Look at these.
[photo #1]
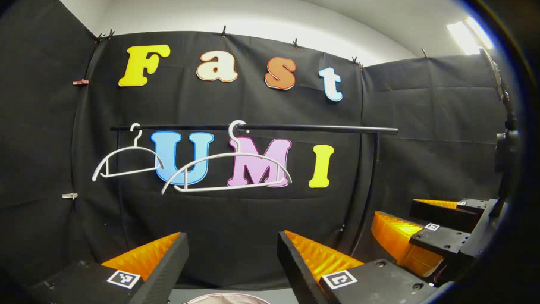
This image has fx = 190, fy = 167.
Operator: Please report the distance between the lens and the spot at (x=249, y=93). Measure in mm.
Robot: It's about 1050mm away.
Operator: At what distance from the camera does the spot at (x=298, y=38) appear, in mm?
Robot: Estimated at 1167mm.
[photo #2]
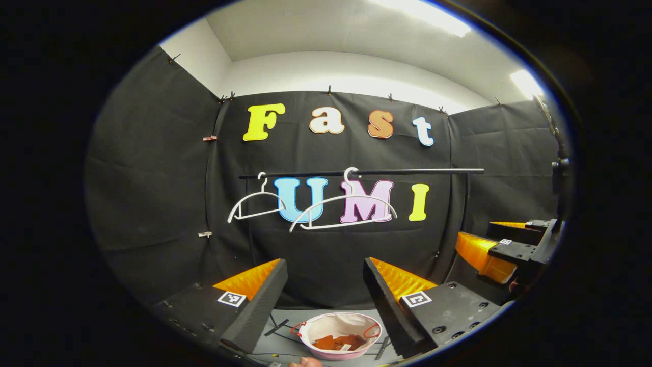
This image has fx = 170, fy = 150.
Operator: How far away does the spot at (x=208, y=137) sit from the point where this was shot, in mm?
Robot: Around 955mm.
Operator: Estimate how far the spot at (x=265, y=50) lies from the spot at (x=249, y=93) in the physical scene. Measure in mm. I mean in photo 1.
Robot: The distance is about 369mm.
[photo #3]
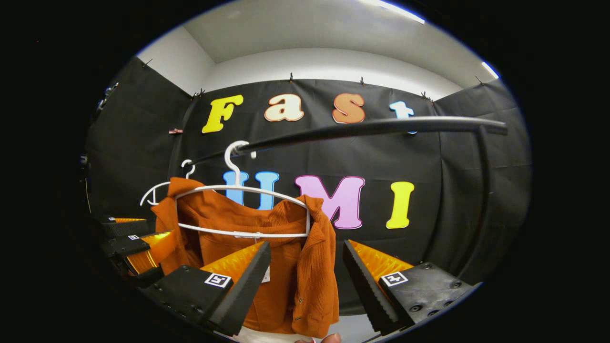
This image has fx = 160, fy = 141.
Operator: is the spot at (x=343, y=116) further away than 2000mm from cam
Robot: no
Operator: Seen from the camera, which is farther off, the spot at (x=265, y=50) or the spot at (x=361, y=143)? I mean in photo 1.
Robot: The spot at (x=361, y=143) is further.
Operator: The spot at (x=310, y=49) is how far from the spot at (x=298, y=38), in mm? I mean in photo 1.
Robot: Straight line: 156mm.
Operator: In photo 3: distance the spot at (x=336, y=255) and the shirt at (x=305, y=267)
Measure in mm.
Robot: Somewhere around 588mm.
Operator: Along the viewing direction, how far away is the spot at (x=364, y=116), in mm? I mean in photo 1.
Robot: It's about 1203mm away.
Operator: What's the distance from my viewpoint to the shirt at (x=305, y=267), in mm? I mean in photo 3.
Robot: Depth: 241mm.
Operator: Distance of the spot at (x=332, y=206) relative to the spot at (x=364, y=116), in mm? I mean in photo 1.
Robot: Around 728mm, point to point.
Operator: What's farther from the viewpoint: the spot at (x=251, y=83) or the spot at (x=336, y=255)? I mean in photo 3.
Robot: It's the spot at (x=251, y=83).
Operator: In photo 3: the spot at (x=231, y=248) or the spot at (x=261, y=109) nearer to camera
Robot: The spot at (x=231, y=248) is nearer the lens.
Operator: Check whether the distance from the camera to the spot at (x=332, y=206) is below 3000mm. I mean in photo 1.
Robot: yes
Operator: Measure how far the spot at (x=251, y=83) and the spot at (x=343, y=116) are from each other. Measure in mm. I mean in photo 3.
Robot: Close to 734mm.
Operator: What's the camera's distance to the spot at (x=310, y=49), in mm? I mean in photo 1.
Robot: That's 1129mm.
